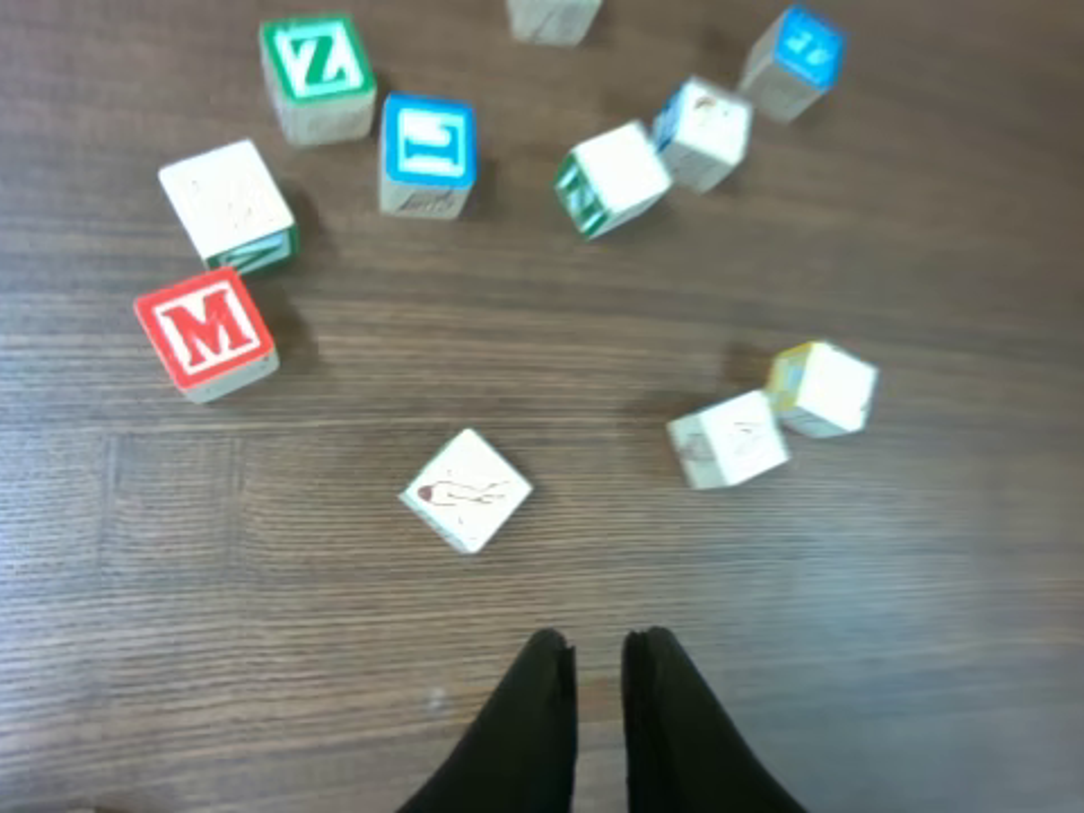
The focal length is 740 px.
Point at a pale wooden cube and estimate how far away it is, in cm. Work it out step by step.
Location: (468, 488)
Opposite edges: (433, 530), (500, 456)
Apparent size = sqrt((500 - 433)**2 + (530 - 456)**2) = 100 px
Actual size ~ 3.2 cm
Distance = focal length * actual size / apparent size = 740 * 3.2 / 100 = 23.7 cm
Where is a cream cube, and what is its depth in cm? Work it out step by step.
Location: (820, 385)
Opposite edges: (770, 377), (871, 402)
Apparent size = sqrt((871 - 770)**2 + (402 - 377)**2) = 104 px
Actual size ~ 4.2 cm
Distance = focal length * actual size / apparent size = 740 * 4.2 / 104 = 29.9 cm
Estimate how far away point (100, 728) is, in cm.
22.0
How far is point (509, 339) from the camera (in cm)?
28.4
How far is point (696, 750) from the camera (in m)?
0.06
